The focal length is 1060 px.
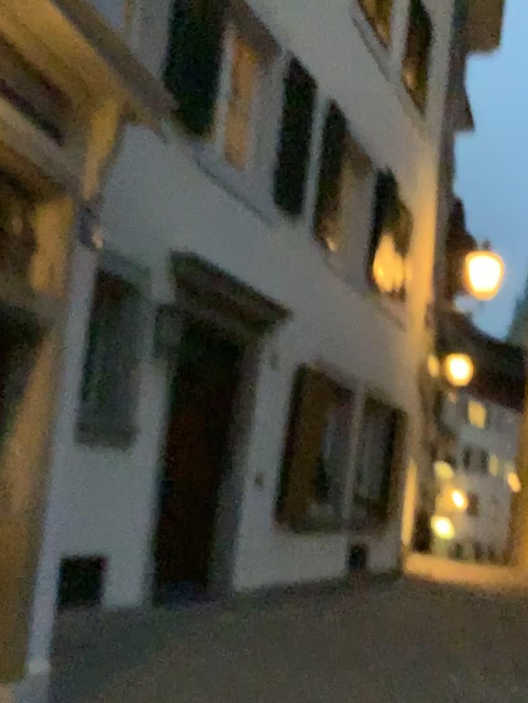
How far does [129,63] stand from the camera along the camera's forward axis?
15.6 ft

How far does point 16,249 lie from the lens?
4467 millimetres

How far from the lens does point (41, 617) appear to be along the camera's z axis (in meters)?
4.65

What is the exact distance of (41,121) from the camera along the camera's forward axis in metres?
4.34

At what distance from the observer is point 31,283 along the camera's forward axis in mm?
4608

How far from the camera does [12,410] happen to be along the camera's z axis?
4.63m
